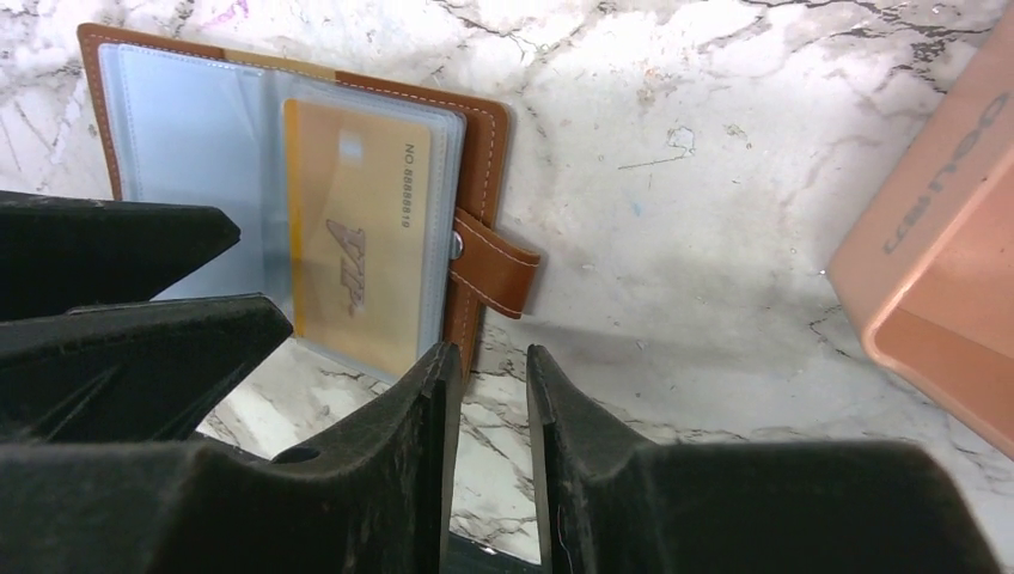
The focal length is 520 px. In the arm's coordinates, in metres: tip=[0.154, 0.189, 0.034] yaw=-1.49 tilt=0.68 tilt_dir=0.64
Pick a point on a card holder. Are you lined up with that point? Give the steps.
Card holder: at (188, 98)
Where the gripper would land if lowered vertically: (522, 327)
Gap right in the picture: about -0.115 m
Gap up in the picture: about 0.072 m
Picture right, in the arm's axes = (cos(yaw), sin(yaw)) = (cos(-1.49), sin(-1.49)) = (0.081, -0.997)
Picture up, in the arm's axes = (-sin(yaw), cos(yaw)) = (0.997, 0.081)
Move = gap right * picture right + gap up * picture up = -0.115 * (0.081, -0.997) + 0.072 * (0.997, 0.081) = (0.062, 0.120) m
New position = tip + move = (0.154, 0.189) + (0.062, 0.120) = (0.216, 0.309) m
Length of the move = sqrt(0.062^2 + 0.120^2) = 0.135 m
Lined up (within 0.02 m)? 0.135 >= 0.02, so no
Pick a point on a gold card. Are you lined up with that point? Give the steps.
Gold card: at (356, 154)
Where the gripper would land if lowered vertically: (522, 327)
Gap right in the picture: about -0.047 m
Gap up in the picture: about 0.055 m
Picture right, in the arm's axes = (cos(yaw), sin(yaw)) = (cos(-1.49), sin(-1.49)) = (0.081, -0.997)
Picture up, in the arm's axes = (-sin(yaw), cos(yaw)) = (0.997, 0.081)
Move = gap right * picture right + gap up * picture up = -0.047 * (0.081, -0.997) + 0.055 * (0.997, 0.081) = (0.051, 0.051) m
New position = tip + move = (0.154, 0.189) + (0.051, 0.051) = (0.205, 0.240) m
Length of the move = sqrt(0.051^2 + 0.051^2) = 0.072 m
Lined up (within 0.02 m)? 0.072 >= 0.02, so no
